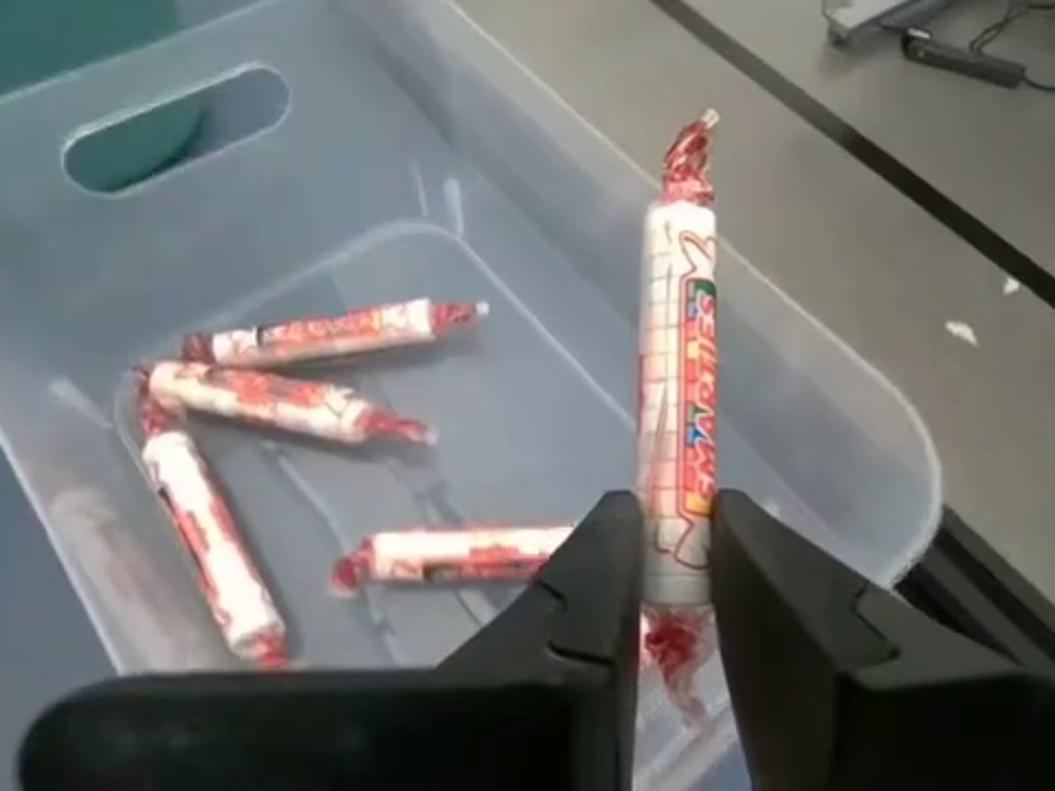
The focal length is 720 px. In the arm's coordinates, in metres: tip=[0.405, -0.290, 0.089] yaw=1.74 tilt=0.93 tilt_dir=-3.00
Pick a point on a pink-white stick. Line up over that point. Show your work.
Pink-white stick: pixel (675, 374)
Where the gripper would land: (682, 519)
Gap right in the image ≈ -0.002 m
Gap up in the image ≈ 0.017 m
Image right, in the arm's axes = (cos(yaw), sin(yaw)) = (cos(1.74), sin(1.74)) = (-0.168, 0.986)
Image up, in the arm's axes = (-sin(yaw), cos(yaw)) = (-0.986, -0.168)
Move = gap right × image right + gap up × image up = -0.002 × (-0.168, 0.986) + 0.017 × (-0.986, -0.168) = (-0.016, -0.005) m
New position = tip + move = (0.405, -0.290) + (-0.016, -0.005) = (0.389, -0.295) m
Length of the move = √((-0.016)² + (-0.005)²) = 0.017 m
Lined up before moving (within 0.02 m)? 0.017 < 0.02, so yes
